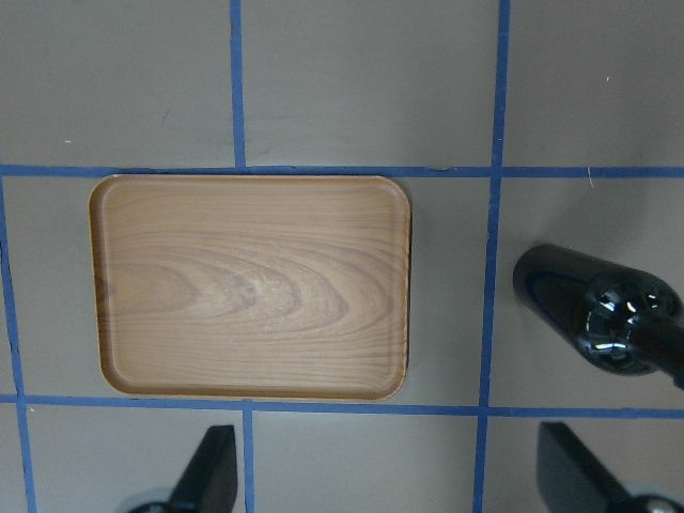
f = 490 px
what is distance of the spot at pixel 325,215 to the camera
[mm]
Close to 477 mm.

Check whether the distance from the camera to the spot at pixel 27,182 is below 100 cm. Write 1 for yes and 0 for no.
1

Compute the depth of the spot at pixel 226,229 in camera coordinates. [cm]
I'd estimate 48.4 cm.

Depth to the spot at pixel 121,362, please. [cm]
Approximately 51.0 cm.

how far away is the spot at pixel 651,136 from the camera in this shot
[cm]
I'd say 45.6 cm.

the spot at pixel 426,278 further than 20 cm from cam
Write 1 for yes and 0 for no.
1

